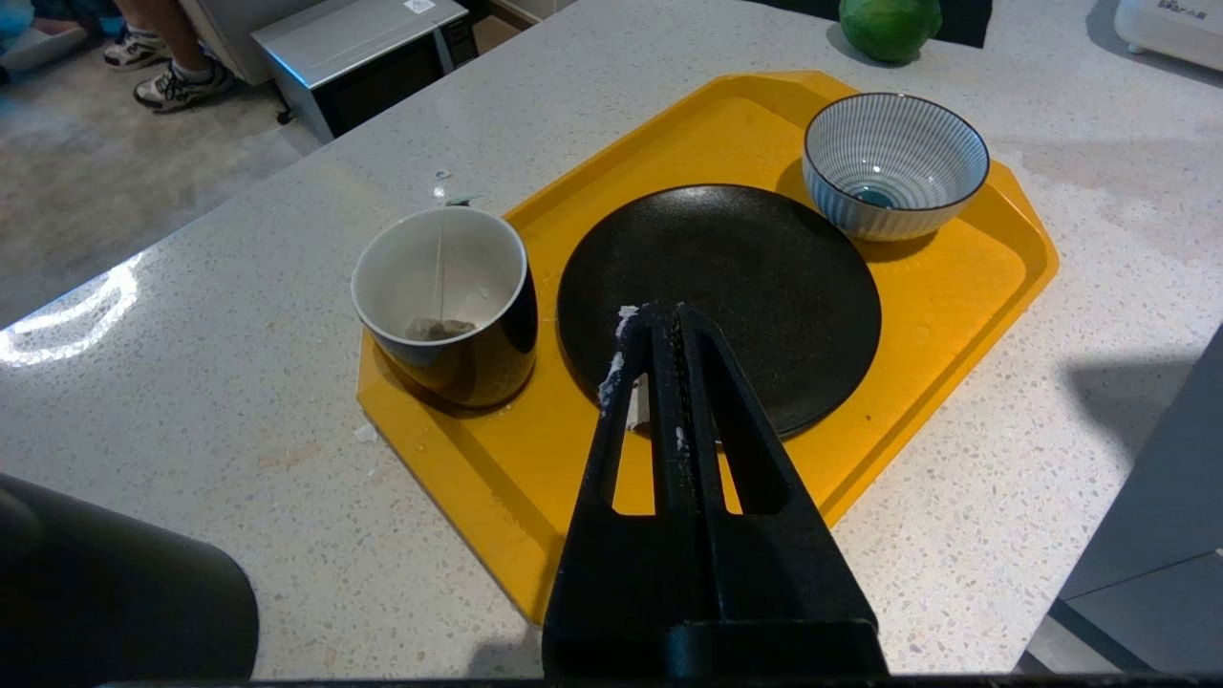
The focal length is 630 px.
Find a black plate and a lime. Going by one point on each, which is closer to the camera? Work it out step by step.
Black plate: at (719, 247), depth ≈ 43.2 cm
Lime: at (890, 27), depth ≈ 52.0 cm
Compare the depths: 43.2 < 52.0
Closer: black plate
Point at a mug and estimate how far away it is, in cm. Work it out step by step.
Pixel: (443, 288)
Opposite edges: (424, 212), (470, 408)
Span in pixels = √((470 - 424)² + (408 - 212)²) = 201 px
True span ≈ 11.0 cm
Depth = focal length × true span / span in pixels = 630 × 11.0 / 201 = 34.5 cm
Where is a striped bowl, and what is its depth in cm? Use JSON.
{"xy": [893, 151], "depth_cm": 44.6}
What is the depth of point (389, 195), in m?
0.491
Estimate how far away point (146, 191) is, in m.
1.757
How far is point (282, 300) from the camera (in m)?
0.439
